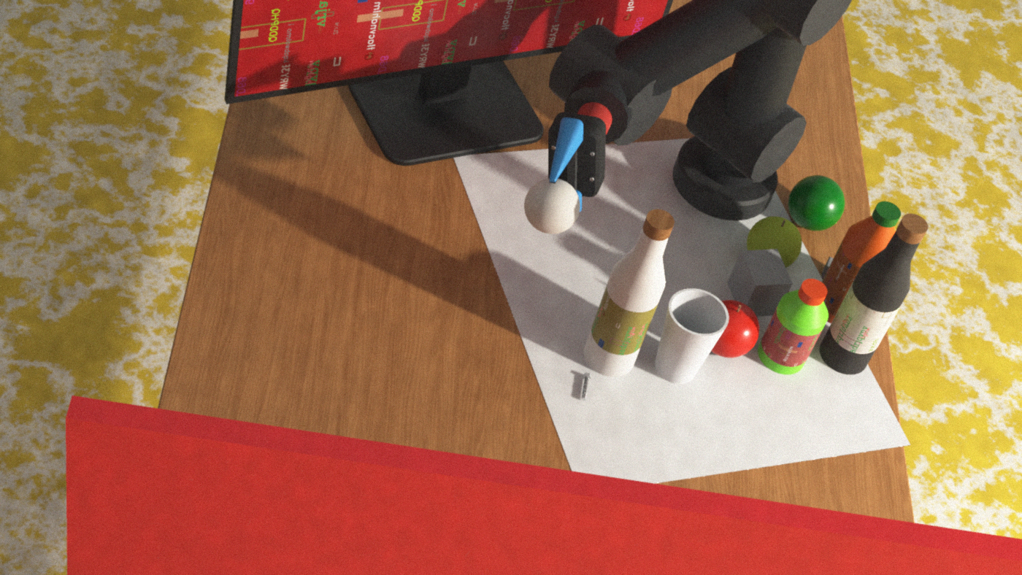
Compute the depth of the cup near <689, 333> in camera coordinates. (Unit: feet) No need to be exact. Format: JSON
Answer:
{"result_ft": 6}
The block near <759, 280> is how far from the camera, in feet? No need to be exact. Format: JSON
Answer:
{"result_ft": 6}
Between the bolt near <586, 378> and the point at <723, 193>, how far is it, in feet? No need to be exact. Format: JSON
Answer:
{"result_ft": 1}
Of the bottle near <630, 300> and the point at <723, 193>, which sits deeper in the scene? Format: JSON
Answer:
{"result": "point at <723, 193>"}
